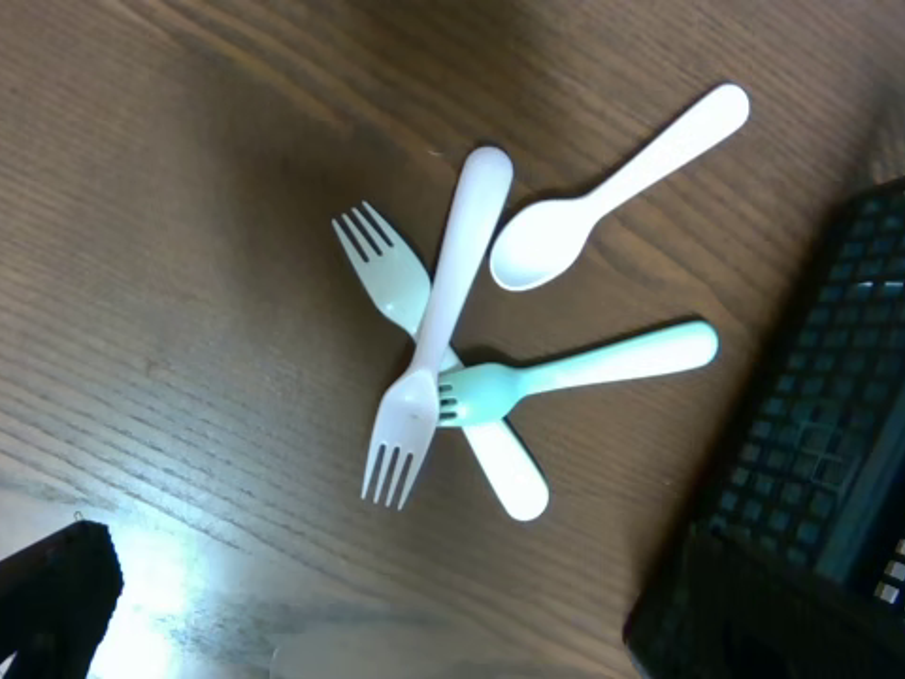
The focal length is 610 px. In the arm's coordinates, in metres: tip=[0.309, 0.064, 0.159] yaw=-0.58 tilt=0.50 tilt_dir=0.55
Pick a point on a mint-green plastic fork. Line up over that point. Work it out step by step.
Mint-green plastic fork: pixel (485, 389)
Spot straight below the gripper: (299, 415)
Offset right in the image ≈ 0.079 m
Offset up in the image ≈ 0.011 m
Image right, in the arm's axes = (cos(yaw), sin(yaw)) = (cos(-0.58), sin(-0.58)) = (0.836, -0.548)
Image up, in the arm's axes = (-sin(yaw), cos(yaw)) = (0.548, 0.836)
Move = offset right * image right + offset up * image up = 0.079 * (0.836, -0.548) + 0.011 * (0.548, 0.836) = (0.072, -0.034) m
Goal = tip + move = (0.309, 0.064) + (0.072, -0.034) = (0.381, 0.030) m
Distance to move = sqrt(0.072^2 + (-0.034)^2) = 0.080 m
Already lined up (within 0.02 m)? 0.080 >= 0.02, so no
